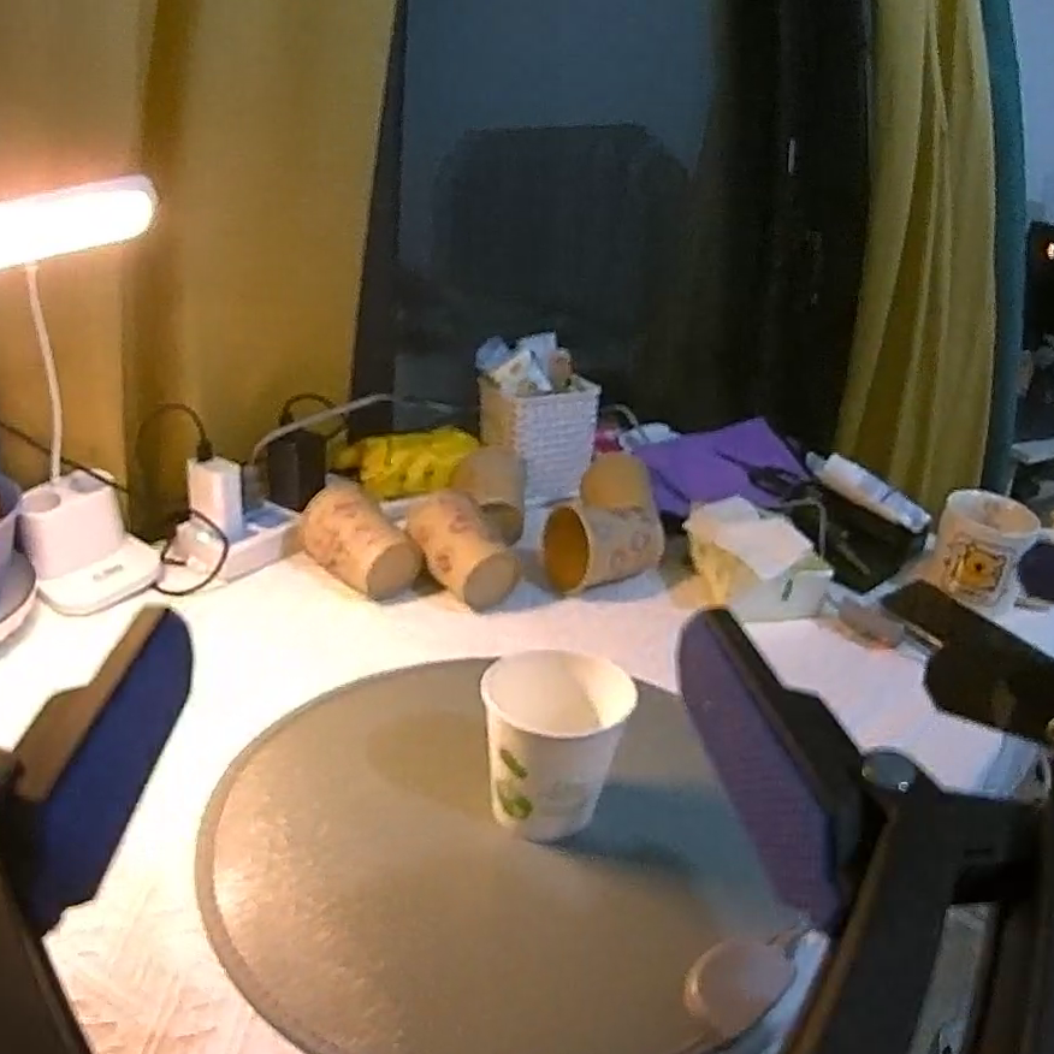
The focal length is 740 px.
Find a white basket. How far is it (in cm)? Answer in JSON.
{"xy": [551, 427], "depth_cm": 71.3}
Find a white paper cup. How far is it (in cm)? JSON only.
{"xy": [557, 710], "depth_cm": 35.3}
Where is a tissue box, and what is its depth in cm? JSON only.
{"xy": [758, 569], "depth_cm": 50.2}
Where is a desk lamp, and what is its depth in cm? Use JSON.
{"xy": [76, 542], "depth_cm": 53.4}
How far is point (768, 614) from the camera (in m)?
0.512
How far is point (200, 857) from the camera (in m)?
0.302
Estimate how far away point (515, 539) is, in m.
0.639
